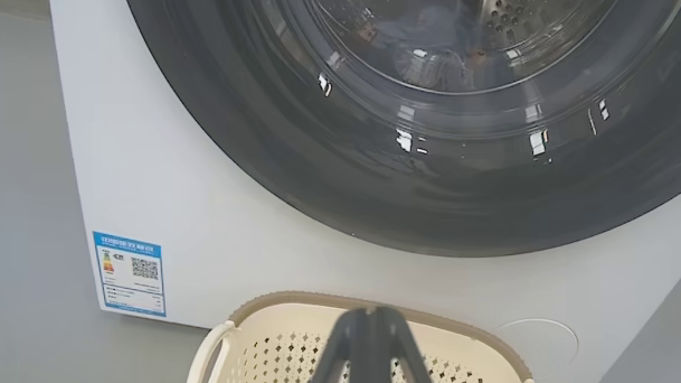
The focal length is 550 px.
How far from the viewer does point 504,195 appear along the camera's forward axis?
42.0cm

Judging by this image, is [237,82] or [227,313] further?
[227,313]

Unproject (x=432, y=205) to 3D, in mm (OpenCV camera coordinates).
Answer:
(74, 12, 434)

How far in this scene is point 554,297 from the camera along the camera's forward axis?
1.730ft

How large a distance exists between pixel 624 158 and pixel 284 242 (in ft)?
0.99

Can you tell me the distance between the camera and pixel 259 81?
1.332 ft

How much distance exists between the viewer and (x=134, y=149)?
0.48 m

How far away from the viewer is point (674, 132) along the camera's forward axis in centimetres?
37.5

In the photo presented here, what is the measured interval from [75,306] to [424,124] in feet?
1.47

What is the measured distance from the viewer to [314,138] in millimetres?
423

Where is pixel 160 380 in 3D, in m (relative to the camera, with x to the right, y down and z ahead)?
(-0.185, 0.196, 0.567)

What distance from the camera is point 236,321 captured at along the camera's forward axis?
468 millimetres

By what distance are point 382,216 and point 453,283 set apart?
133 mm

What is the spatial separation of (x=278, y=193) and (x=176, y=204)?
114 millimetres

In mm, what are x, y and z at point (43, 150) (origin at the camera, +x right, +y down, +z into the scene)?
(-433, -58, 830)

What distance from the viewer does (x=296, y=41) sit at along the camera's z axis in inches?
16.32

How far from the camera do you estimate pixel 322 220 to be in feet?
1.51

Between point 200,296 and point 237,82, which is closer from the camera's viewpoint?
point 237,82

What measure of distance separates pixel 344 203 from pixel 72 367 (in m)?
0.34
